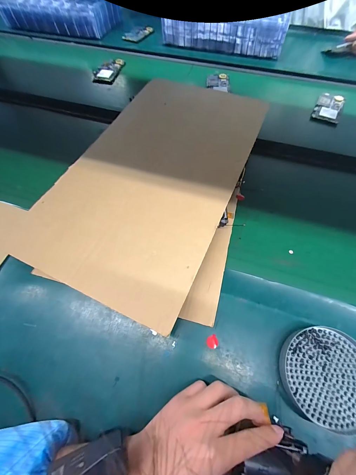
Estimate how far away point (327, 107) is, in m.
0.548
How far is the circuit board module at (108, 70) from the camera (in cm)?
63.3
